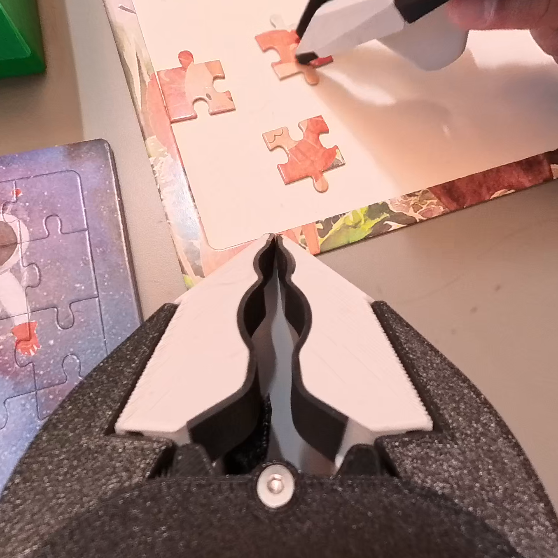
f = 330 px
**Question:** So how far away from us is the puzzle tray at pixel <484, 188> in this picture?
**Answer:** Estimated at 172 millimeters.

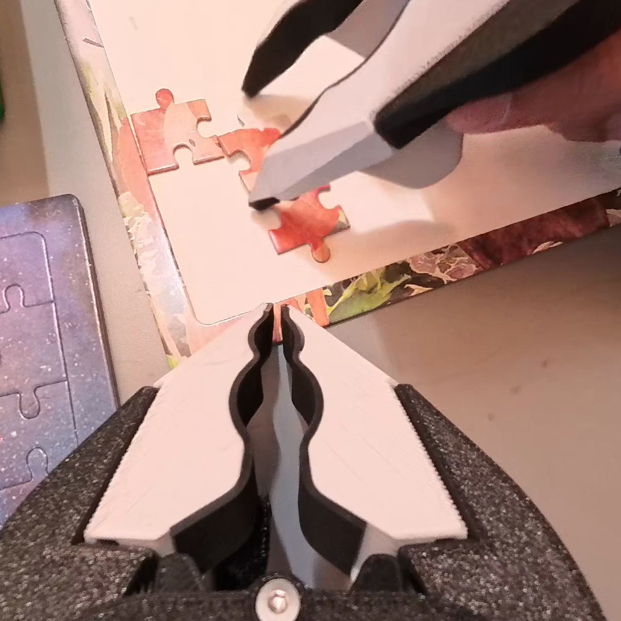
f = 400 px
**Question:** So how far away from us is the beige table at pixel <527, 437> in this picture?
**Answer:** Estimated at 153 millimeters.

